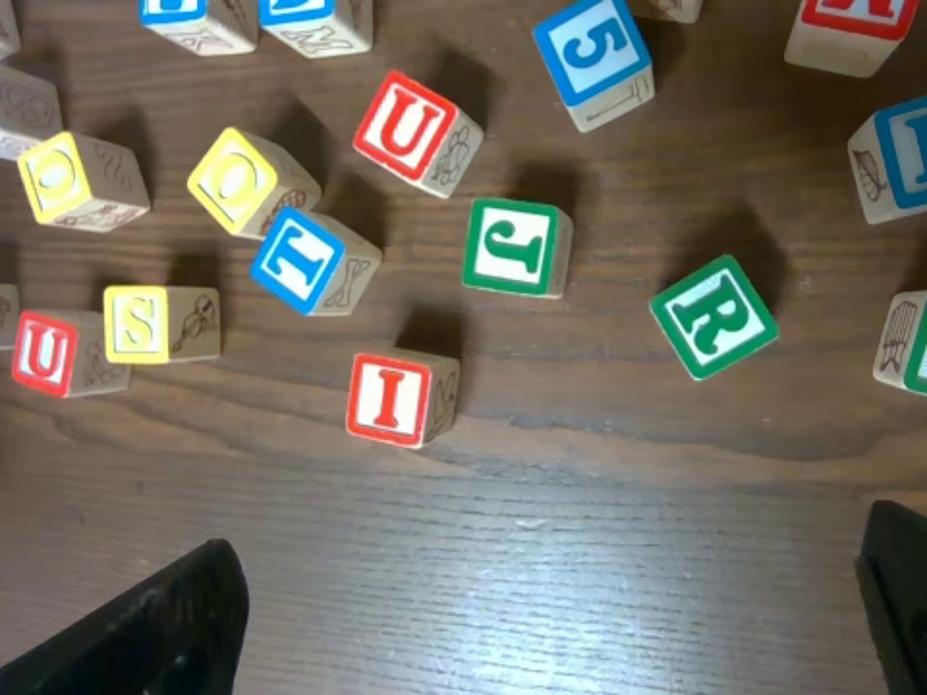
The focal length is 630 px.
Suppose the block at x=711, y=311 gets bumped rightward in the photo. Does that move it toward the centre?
No
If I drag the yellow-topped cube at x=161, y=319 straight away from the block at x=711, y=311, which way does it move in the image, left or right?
Left
